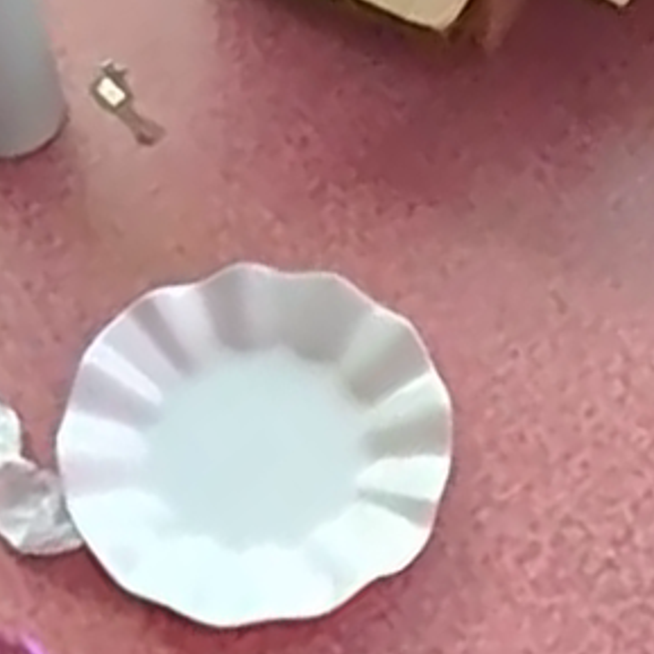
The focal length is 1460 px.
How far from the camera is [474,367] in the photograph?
0.760m

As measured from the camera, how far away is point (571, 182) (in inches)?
32.14

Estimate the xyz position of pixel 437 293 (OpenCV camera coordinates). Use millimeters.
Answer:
(59, -18, 783)

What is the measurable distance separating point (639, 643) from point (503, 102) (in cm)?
32.0

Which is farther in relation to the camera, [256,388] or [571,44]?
[571,44]

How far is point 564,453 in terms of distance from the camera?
73.6cm

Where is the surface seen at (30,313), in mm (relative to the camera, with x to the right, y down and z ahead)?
(-155, -8, 777)

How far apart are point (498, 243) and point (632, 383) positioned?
0.107 m

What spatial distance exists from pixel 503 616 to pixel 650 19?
14.90 inches

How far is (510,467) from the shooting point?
2.405ft

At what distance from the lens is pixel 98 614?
2.286 ft

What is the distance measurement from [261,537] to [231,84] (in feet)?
0.940

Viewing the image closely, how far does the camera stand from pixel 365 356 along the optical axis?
747mm

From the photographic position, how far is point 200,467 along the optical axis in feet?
2.381

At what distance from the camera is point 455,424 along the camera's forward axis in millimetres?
742

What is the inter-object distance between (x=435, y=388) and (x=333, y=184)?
5.75 inches

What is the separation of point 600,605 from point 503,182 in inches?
9.63

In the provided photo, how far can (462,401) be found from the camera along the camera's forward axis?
75.0 cm

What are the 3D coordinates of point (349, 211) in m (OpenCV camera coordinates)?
(0.013, -0.064, 0.808)

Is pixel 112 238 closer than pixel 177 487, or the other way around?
pixel 177 487
